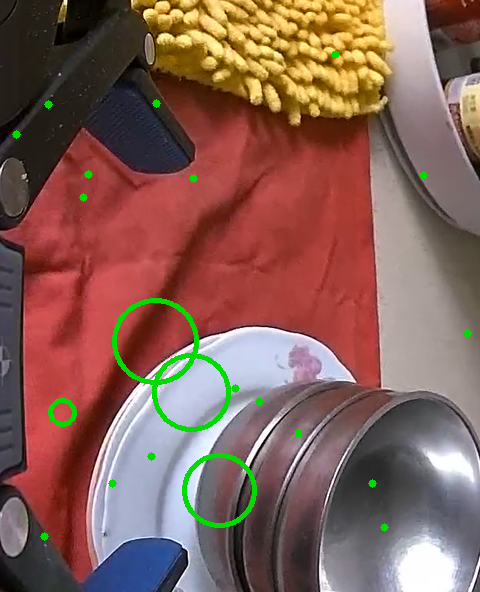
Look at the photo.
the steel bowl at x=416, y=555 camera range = 201 millimetres
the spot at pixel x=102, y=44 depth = 85 millimetres
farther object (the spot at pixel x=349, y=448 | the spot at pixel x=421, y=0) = the spot at pixel x=421, y=0
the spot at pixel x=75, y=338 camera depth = 200 millimetres
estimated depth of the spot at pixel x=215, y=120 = 244 millimetres
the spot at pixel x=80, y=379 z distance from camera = 198 millimetres
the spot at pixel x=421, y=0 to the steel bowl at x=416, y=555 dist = 281 millimetres
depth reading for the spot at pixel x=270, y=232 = 265 millimetres
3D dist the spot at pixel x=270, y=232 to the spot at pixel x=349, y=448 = 132 millimetres
